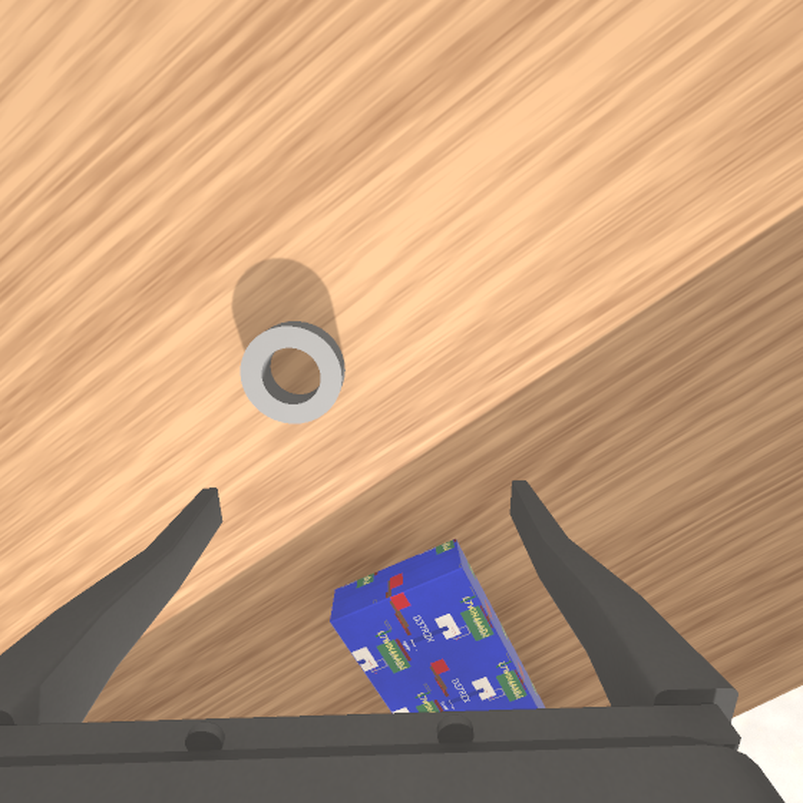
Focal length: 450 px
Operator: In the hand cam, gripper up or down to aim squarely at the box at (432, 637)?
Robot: I'd say down.
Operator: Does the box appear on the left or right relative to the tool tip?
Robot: Easy: right.
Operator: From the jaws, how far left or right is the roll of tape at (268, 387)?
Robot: From here, 61 millimeters to the left.
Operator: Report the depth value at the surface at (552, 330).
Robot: 261 millimeters or so.
